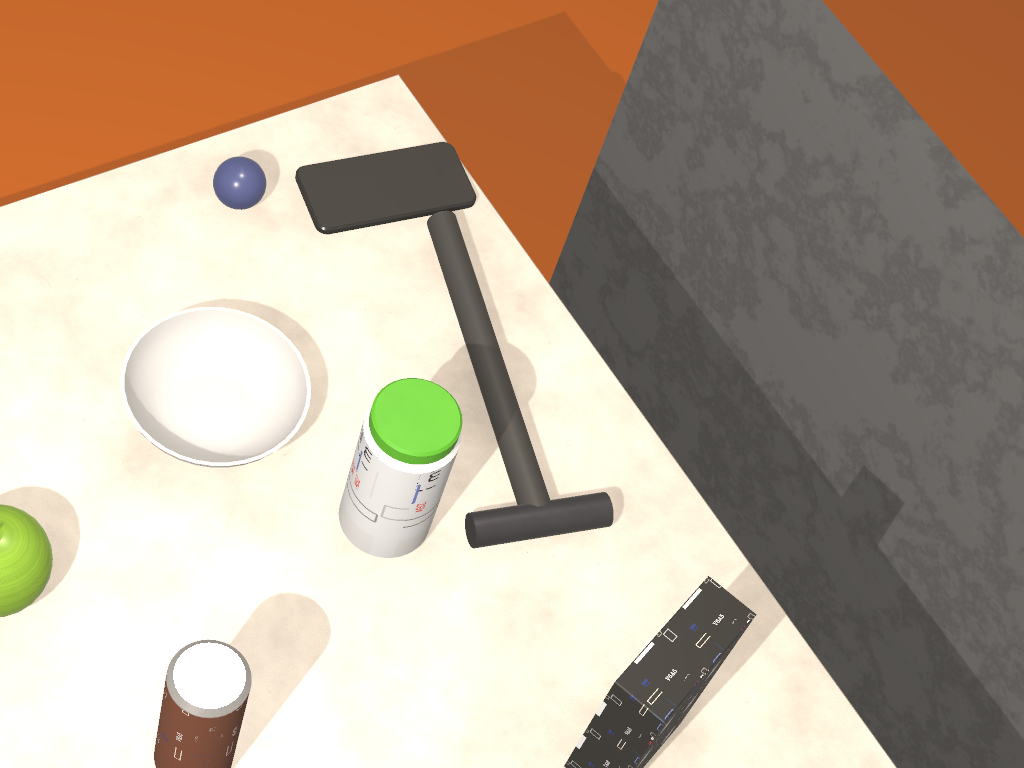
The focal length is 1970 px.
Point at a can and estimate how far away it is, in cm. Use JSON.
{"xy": [202, 706], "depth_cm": 121.5}
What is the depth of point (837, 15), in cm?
277.1
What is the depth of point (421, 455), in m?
1.33
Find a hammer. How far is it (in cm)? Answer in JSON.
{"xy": [505, 416], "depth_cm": 151.3}
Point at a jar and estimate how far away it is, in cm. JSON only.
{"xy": [400, 467], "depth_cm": 134.3}
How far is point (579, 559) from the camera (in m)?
1.49
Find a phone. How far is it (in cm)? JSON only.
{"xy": [384, 187], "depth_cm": 163.2}
